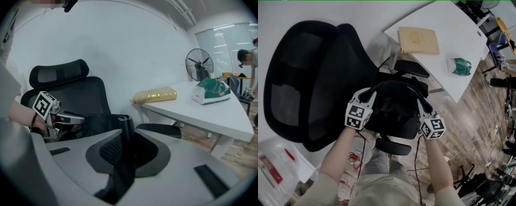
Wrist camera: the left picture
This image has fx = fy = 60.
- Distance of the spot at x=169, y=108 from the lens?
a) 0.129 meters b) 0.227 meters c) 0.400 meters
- b) 0.227 meters
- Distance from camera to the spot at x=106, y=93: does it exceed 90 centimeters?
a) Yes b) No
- b) No
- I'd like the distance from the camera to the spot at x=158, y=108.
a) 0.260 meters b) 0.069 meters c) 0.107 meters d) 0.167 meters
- a) 0.260 meters
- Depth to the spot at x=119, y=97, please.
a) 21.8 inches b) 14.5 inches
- a) 21.8 inches
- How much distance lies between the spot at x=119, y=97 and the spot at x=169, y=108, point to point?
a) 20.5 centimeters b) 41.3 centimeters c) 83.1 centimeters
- b) 41.3 centimeters
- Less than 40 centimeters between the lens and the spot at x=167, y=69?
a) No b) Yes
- a) No
